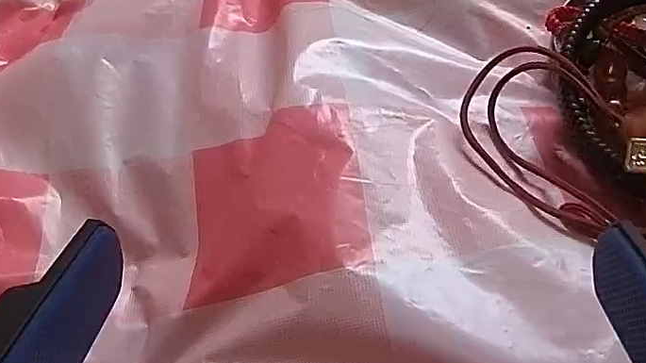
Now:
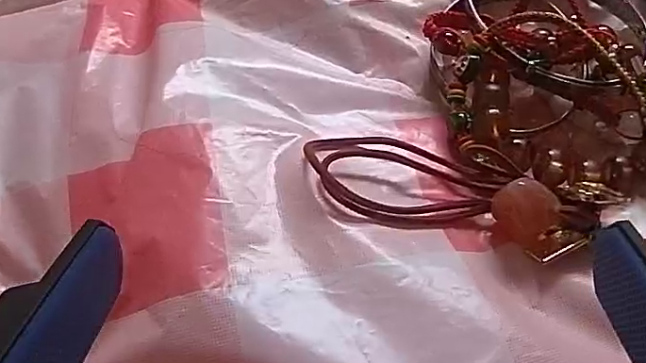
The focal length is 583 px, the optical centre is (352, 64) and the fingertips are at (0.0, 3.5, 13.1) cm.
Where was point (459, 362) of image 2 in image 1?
[589, 340]
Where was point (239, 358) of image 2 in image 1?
[382, 334]
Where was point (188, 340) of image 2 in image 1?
[330, 316]
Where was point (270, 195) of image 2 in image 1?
[409, 177]
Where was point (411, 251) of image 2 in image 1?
[544, 234]
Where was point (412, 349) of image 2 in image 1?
[547, 327]
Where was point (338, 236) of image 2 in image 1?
[475, 218]
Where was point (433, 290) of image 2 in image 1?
[565, 272]
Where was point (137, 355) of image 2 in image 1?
[272, 331]
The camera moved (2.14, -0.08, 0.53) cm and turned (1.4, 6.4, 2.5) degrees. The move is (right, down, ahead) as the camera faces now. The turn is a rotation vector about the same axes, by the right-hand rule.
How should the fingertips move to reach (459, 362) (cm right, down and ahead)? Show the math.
Same point in image 1: (589, 340)
Lens distortion: too large to triangulate
Depth ≈ 11.7 cm
Right of the camera ≈ 2.4 cm
Down from the camera ≈ 6.7 cm
Offset = (right, down, depth) - fingertips = (2.4, 6.7, 11.7) - (0.0, 3.5, 13.1) = (2.4, 3.2, -1.4) cm
If I closed now, would that point be between the fingertips? no
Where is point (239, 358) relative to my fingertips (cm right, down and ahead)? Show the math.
Same point in image 1: (382, 334)
Lens distortion: too large to triangulate
Depth ≈ 11.9 cm
Right of the camera ≈ -2.6 cm
Down from the camera ≈ 6.7 cm
Offset = (right, down, depth) - fingertips = (-2.6, 6.7, 11.9) - (0.0, 3.5, 13.1) = (-2.6, 3.2, -1.2) cm
If I closed now, would that point be between the fingertips? no
